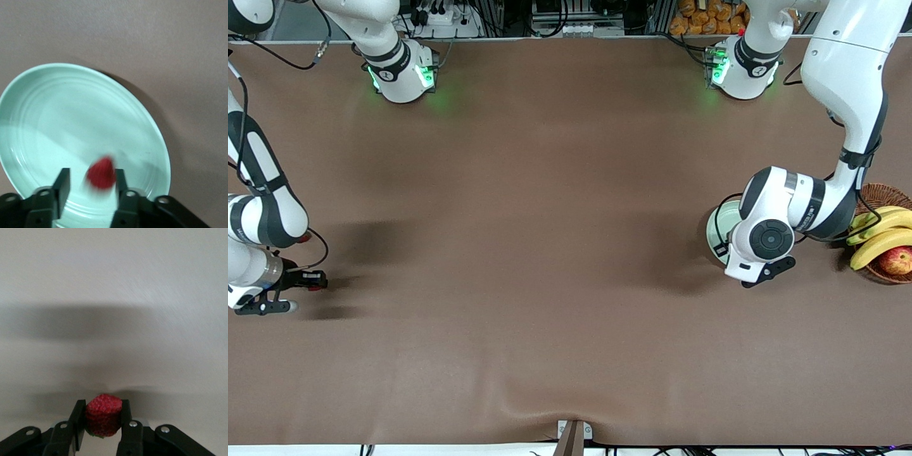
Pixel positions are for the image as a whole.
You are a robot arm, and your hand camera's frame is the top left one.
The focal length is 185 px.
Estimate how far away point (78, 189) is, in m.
0.225
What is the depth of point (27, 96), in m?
0.199
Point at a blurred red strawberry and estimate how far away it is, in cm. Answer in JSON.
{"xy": [101, 173], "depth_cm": 18.1}
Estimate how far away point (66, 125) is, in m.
0.204
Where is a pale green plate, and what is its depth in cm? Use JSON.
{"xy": [68, 118], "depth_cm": 20.0}
